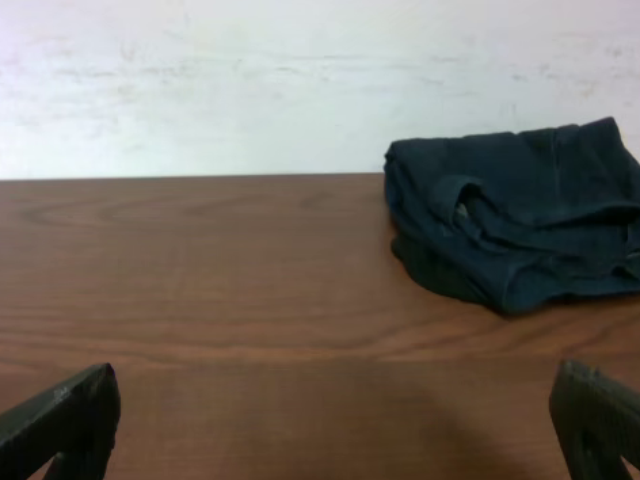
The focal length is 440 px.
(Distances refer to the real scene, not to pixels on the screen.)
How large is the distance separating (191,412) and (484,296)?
0.243 meters

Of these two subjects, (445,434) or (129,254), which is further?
(129,254)

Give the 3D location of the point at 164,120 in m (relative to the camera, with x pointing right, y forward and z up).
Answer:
(-0.202, 0.576, 0.156)

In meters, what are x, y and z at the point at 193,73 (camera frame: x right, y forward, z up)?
(-0.157, 0.547, 0.206)

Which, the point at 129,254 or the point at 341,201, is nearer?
the point at 129,254

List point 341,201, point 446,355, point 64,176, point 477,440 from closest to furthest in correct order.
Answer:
point 477,440
point 446,355
point 341,201
point 64,176

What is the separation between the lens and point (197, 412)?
11.43 inches

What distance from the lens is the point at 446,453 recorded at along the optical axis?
0.262 m

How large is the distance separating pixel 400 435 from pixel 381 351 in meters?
0.071

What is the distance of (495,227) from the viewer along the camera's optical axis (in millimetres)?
368

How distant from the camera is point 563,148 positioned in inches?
18.56

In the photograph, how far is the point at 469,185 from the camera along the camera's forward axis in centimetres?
37.1

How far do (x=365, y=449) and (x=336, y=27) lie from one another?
1.511 ft

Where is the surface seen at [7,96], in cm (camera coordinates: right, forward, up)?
(-39.2, 55.7, 18.0)

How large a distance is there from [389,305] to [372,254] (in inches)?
3.14

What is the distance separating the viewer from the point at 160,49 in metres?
0.532

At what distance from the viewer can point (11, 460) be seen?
6.7 cm

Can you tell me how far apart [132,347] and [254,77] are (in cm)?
36.1

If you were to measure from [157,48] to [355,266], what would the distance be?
0.360 meters

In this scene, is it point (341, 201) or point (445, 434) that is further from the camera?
point (341, 201)

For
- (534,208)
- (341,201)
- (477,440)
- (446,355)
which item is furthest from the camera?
(341,201)

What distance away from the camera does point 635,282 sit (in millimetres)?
345

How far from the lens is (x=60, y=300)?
39.2 cm
